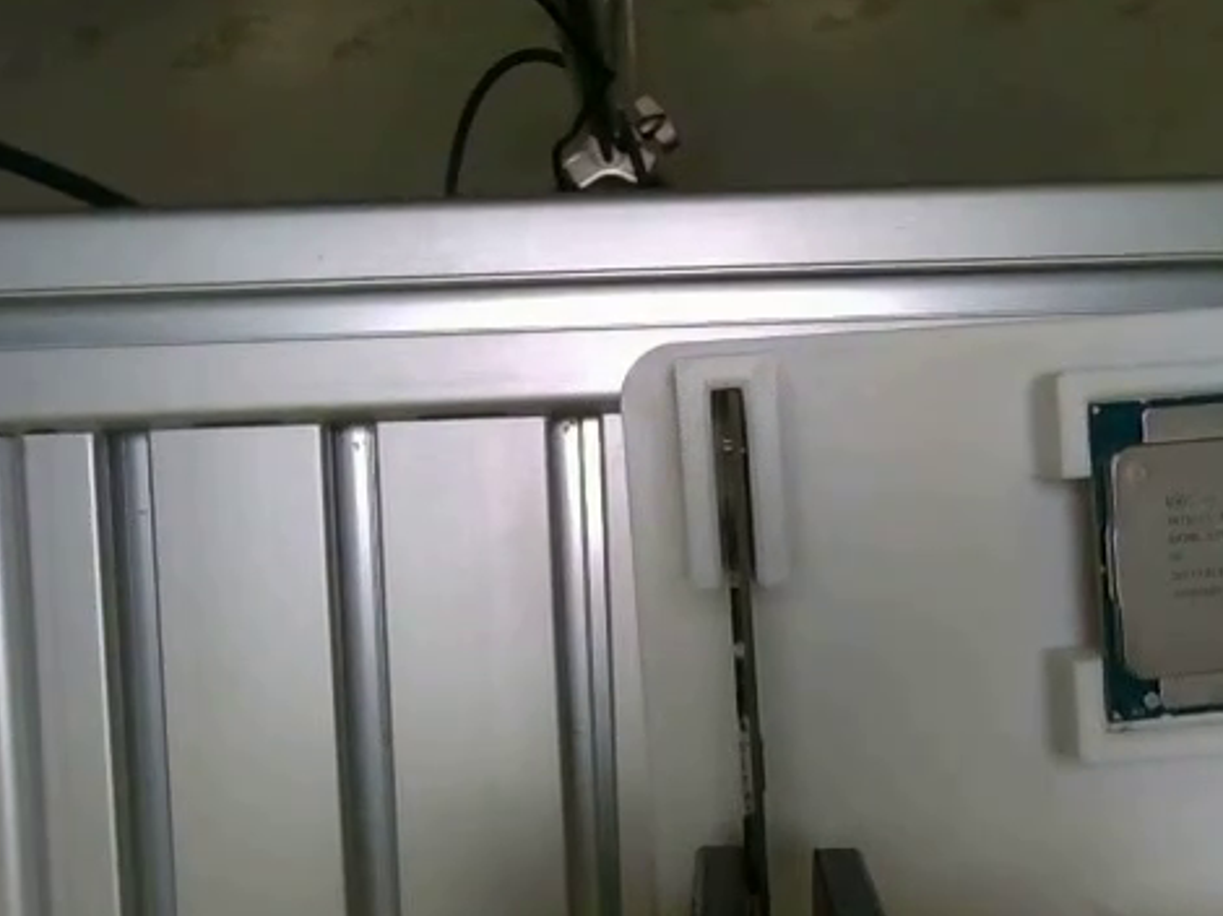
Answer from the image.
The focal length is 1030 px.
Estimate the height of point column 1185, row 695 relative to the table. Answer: 0.8 inches.
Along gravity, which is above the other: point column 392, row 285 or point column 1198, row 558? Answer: Point column 1198, row 558.
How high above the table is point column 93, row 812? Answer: 0.0 inches.
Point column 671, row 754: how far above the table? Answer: 0.6 inches.
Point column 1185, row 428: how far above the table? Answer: 0.9 inches.
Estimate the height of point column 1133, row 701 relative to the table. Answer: 0.8 inches.
